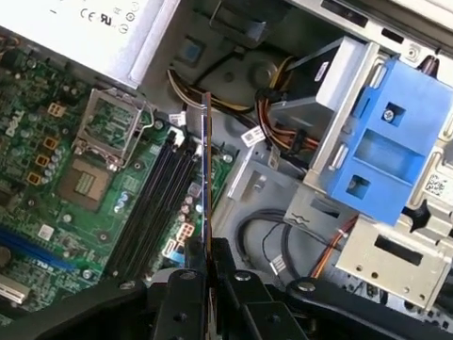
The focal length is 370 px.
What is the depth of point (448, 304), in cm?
23.3
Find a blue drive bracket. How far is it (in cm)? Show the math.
Location: (399, 116)
Endpoints: (355, 208), (420, 71)
Span in pixels = √((420 − 355)² + (208 − 71)²) = 152 px
Physical span ≈ 8.2 cm
Distance from the camera = focal length × physical span / span in pixels = 370 × 8.2 / 152 = 20.0 cm
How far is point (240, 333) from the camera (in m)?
0.10
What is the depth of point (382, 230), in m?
0.21
